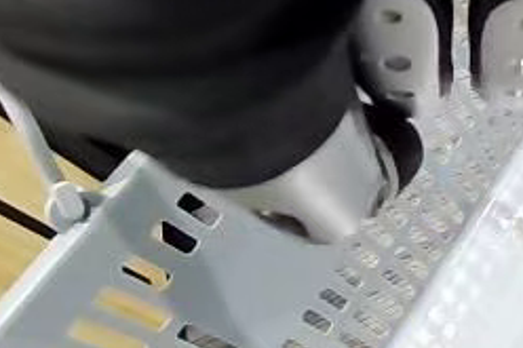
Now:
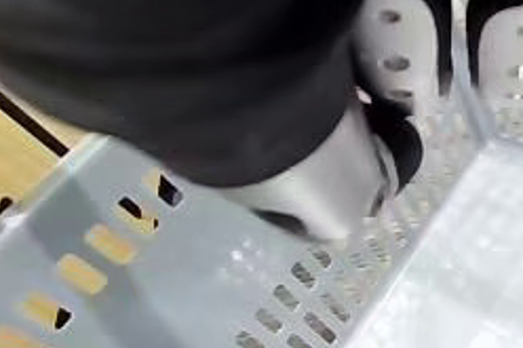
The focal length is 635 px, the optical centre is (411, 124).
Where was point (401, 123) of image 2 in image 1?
on the gripper
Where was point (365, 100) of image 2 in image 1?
on the gripper
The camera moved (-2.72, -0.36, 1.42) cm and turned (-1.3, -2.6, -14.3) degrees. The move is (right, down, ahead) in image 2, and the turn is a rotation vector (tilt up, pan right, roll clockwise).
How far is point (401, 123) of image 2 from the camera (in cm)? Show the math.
Match in image 1: it moves with the camera, so can't triangulate
Depth ≈ 11.4 cm
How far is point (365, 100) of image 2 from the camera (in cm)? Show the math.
Match in image 1: it moves with the camera, so can't triangulate
Depth ≈ 10.3 cm
